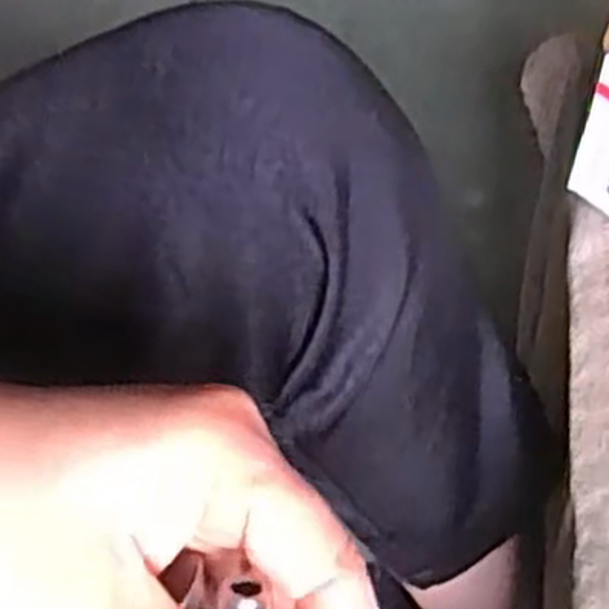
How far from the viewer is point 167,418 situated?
23.1 cm

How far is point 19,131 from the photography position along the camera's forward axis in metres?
0.335

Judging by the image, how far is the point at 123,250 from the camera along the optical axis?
1.073ft

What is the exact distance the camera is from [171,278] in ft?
1.079

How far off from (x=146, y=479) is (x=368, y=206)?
0.461ft

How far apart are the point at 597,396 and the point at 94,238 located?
206 mm

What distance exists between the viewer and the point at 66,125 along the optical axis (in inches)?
13.01

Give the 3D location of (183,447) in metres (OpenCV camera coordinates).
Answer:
(-0.024, 0.030, 0.229)

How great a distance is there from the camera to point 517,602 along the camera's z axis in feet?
1.838

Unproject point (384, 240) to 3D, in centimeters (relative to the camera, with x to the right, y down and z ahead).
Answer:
(2.6, -2.1, 34.7)

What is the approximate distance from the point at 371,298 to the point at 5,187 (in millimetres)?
116

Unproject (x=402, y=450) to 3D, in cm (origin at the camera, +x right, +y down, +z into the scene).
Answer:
(3.8, 5.7, 41.5)

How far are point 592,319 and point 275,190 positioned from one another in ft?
0.572

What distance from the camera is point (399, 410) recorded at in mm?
399

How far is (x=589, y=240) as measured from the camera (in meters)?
0.450

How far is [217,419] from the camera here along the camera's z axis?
23.3 cm

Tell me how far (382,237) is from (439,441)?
121 millimetres
